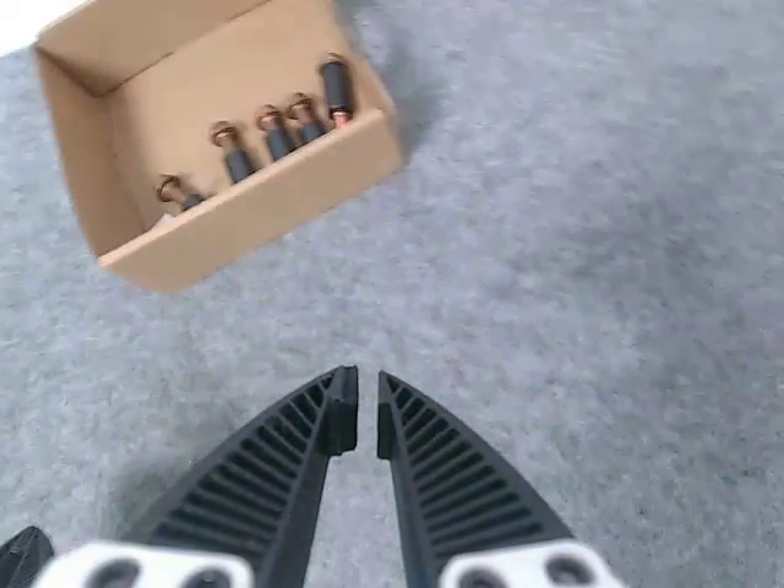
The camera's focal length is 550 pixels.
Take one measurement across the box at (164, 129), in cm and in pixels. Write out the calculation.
Actual span ~ 20.6 cm
Edges: (67, 182), (344, 32)
Span in pixels = sqrt((344 - 67)**2 + (182 - 32)**2) = 315 px
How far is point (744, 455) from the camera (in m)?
0.29
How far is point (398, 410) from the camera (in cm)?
11.5
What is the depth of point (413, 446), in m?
0.11
